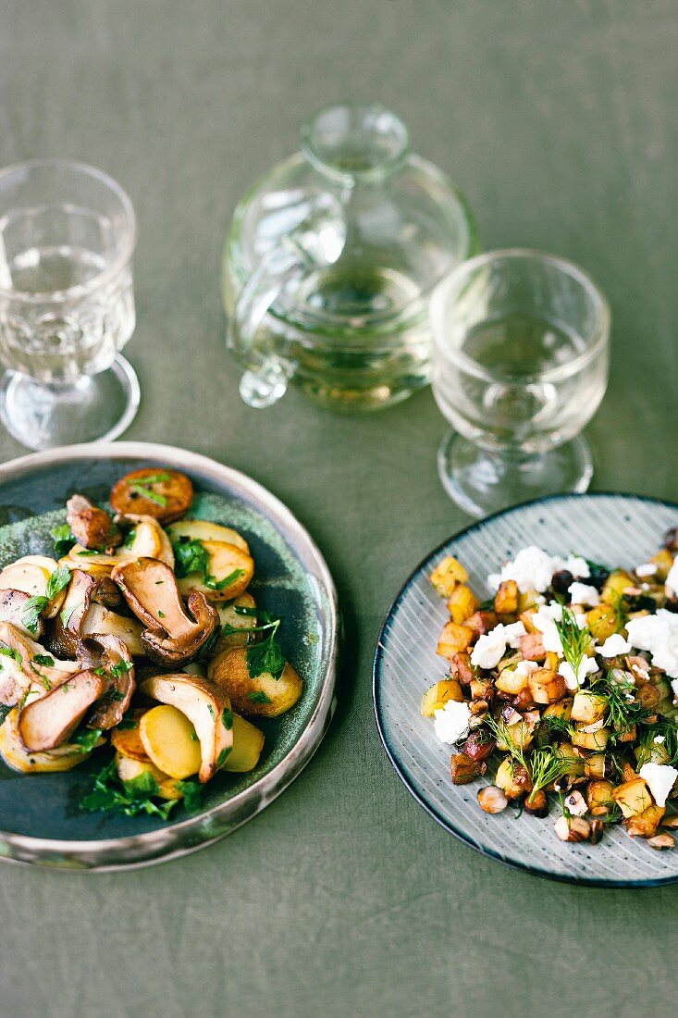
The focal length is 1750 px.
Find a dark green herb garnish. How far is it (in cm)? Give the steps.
Position in the image: (124, 795)
Endpoints: (89, 792), (176, 801)
Size in the image = sqrt((176 - 89)**2 + (801 - 792)**2) = 87 px
Actual size ~ 3.6 cm
Depth = focal length * actual size / size in the image = 1750 * 3.6 / 87 = 72.4 cm
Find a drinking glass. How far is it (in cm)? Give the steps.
Position in the image: (516, 376)
Endpoints: (508, 504), (526, 252)
Size in the image = sqrt((526 - 508)**2 + (504 - 252)**2) = 253 px
Actual size ~ 12.2 cm
Depth = focal length * actual size / size in the image = 1750 * 12.2 / 253 = 84.4 cm
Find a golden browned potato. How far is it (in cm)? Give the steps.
Position in the image: (255, 688)
Endpoints: (210, 665), (295, 702)
Size in the image = sqrt((295 - 210)**2 + (702 - 665)**2) = 93 px
Actual size ~ 3.9 cm
Depth = focal length * actual size / size in the image = 1750 * 3.9 / 93 = 73.4 cm
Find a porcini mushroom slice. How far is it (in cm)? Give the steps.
Position in the image: (199, 714)
Endpoints: (171, 675), (226, 756)
Size in the image = sqrt((226 - 171)**2 + (756 - 675)**2) = 98 px
Actual size ~ 4.0 cm
Depth = focal length * actual size / size in the image = 1750 * 4.0 / 98 = 71.4 cm
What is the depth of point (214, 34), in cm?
104.8
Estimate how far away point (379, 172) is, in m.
0.83
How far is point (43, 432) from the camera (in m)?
0.85
